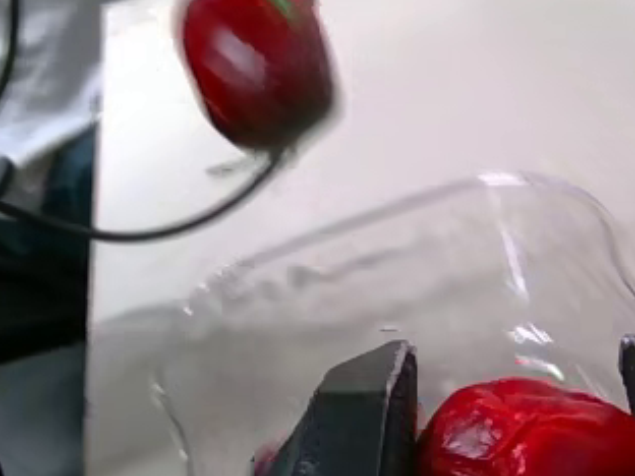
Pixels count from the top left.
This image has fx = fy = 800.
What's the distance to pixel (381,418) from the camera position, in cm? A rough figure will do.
7 cm or so.
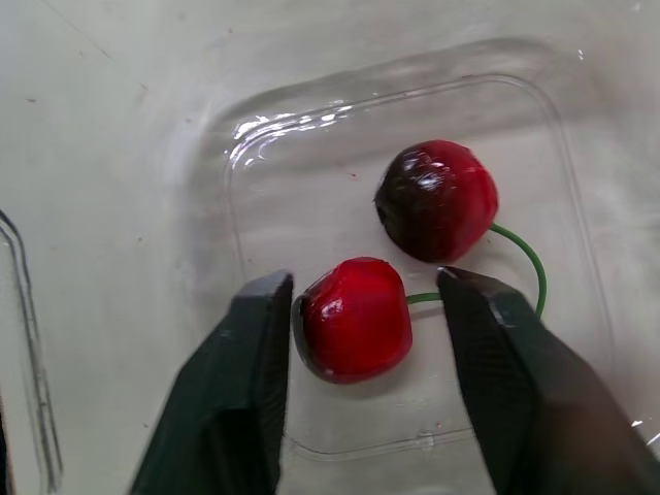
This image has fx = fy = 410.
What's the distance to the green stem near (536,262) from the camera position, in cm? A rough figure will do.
12 cm or so.
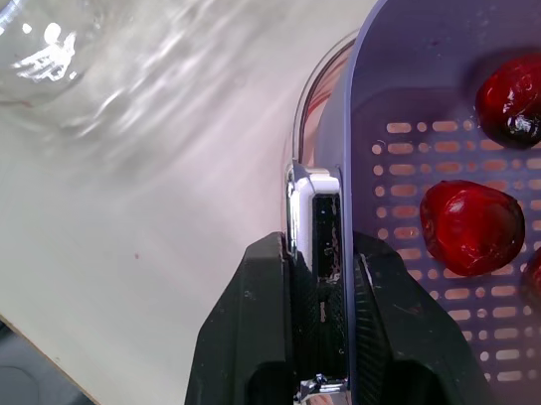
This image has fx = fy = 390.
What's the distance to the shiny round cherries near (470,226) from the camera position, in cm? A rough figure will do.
13 cm or so.
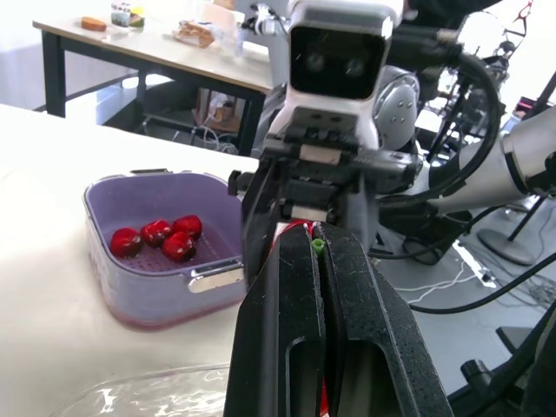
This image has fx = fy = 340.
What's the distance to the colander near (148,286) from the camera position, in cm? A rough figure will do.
25 cm or so.
